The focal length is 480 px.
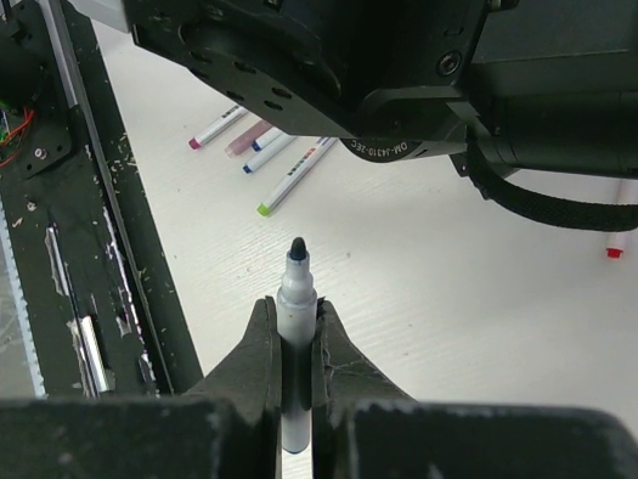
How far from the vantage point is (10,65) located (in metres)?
0.439

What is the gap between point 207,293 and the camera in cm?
39.7

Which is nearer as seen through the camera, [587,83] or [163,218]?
[587,83]

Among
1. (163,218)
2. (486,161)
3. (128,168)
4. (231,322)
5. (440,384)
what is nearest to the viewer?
(486,161)

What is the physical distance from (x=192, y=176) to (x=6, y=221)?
8.40 inches

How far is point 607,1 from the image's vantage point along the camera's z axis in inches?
4.24

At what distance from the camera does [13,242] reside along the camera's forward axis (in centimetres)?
46.2

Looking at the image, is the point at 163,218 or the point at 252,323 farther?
the point at 163,218

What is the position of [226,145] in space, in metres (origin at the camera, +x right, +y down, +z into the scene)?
(-0.081, -0.082, 0.413)

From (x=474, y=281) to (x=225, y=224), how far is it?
20.5cm

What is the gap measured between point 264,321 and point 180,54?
3.36 inches

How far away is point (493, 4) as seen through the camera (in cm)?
12.8

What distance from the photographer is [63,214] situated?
0.450 metres

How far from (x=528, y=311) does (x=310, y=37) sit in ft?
0.888

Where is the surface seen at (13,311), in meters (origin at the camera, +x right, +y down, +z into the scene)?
(-0.298, 0.071, 0.450)

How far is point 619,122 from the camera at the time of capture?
12.4 cm

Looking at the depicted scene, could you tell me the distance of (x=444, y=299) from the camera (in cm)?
34.1

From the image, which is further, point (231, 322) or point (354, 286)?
point (231, 322)

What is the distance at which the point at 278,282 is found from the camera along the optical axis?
0.380 meters

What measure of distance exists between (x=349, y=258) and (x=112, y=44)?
329mm

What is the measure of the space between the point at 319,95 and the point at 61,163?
0.411 metres

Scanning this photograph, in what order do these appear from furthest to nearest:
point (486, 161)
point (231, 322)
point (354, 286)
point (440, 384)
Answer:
point (231, 322), point (354, 286), point (440, 384), point (486, 161)

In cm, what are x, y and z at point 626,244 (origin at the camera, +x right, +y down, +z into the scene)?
(20.2, 0.4, 31.4)
